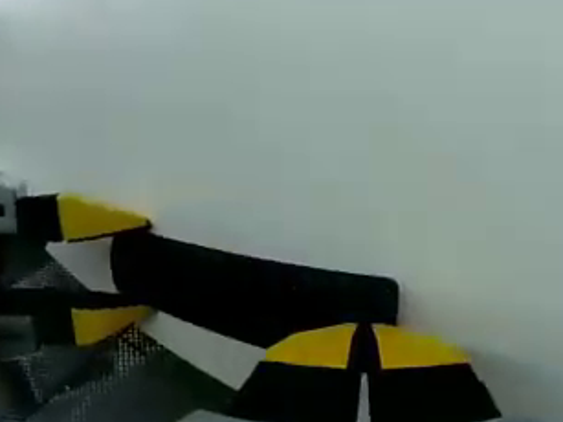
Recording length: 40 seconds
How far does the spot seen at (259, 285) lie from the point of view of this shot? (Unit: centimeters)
16.4
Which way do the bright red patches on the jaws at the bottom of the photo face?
The bright patches on those jaws are yellow, not red, and they face up toward the pale surface.
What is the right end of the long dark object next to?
Its right end is next to the gripper jaws at the bottom of the photo.
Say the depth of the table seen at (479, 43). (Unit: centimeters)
11.8
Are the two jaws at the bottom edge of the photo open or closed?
Closed, or nearly so
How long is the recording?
40 seconds
